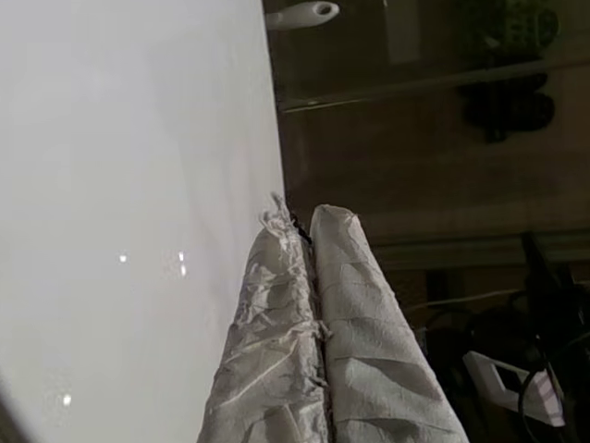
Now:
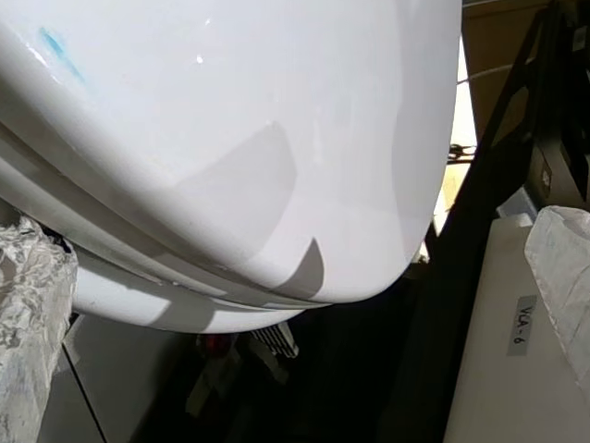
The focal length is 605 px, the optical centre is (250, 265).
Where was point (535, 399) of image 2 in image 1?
out of view
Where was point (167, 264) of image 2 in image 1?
out of view
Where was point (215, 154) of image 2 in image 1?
out of view
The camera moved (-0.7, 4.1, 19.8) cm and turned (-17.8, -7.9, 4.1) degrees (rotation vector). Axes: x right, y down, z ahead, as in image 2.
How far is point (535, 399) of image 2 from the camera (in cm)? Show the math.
In image 1: out of view, so can't triangulate
Depth ≈ 28.7 cm
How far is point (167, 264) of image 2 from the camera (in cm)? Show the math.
In image 1: out of view, so can't triangulate
Depth ≈ 14.0 cm
